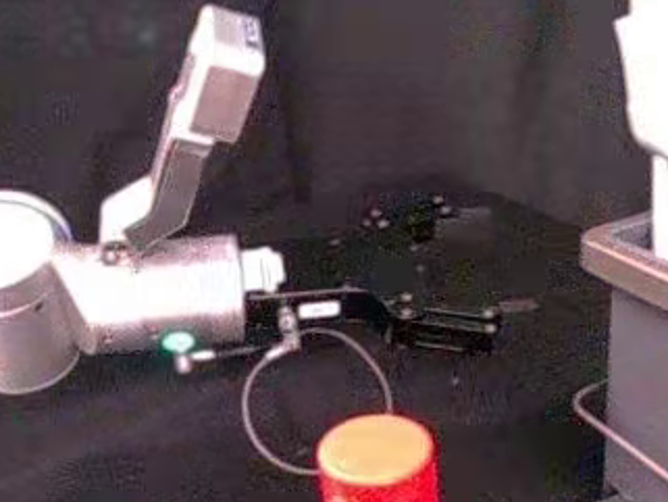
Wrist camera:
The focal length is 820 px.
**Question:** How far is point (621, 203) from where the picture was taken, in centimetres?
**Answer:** It's about 101 cm away.

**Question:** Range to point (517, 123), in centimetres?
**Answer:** 93 cm, roughly.

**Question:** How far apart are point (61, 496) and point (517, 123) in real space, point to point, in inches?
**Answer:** Somewhere around 26 in.

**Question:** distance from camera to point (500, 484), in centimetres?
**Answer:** It's roughly 44 cm from the lens.

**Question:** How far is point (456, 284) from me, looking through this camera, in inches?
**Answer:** Roughly 26 in from the viewpoint.

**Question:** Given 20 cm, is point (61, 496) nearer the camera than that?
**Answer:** no

